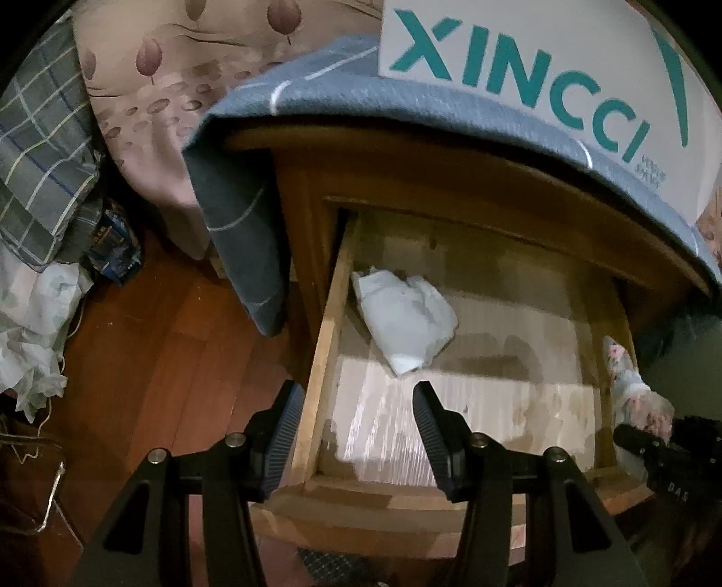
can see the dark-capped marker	No
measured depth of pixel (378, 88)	0.077 m
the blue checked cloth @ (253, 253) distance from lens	0.207 m
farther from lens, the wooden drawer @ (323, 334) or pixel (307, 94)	The wooden drawer @ (323, 334)
